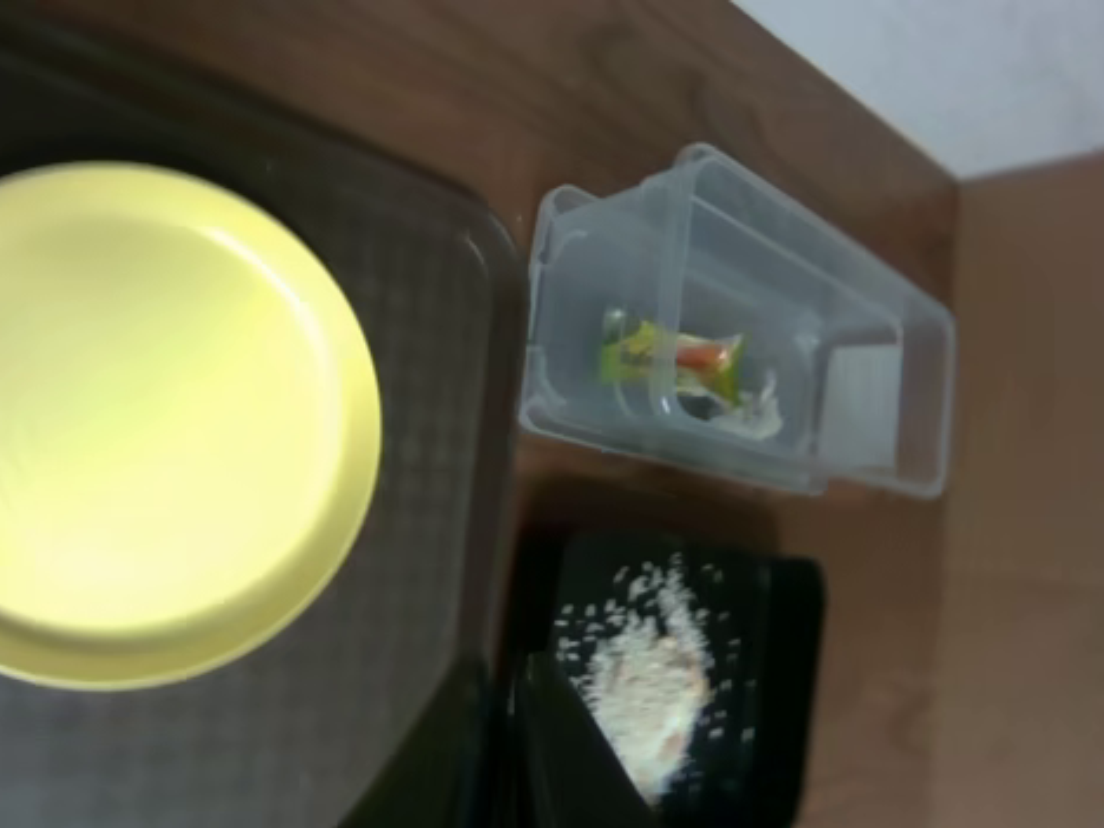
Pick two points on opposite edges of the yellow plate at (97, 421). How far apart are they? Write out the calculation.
Real size ≈ 18.8 cm
Edges: (99, 163), (99, 687)
Size in pixels = 687 - 163 = 524 px
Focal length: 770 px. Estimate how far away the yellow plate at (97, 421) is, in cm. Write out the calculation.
Depth = focal length · real size / size in pixels = 770 · 18.8 / 524 = 27.6 cm
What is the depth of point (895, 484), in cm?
51.6
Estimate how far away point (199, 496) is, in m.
0.307
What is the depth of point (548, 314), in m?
0.417
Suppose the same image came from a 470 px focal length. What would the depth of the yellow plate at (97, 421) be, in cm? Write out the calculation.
Depth = focal length · real size / size in pixels = 470 · 18.8 / 524 = 16.9 cm
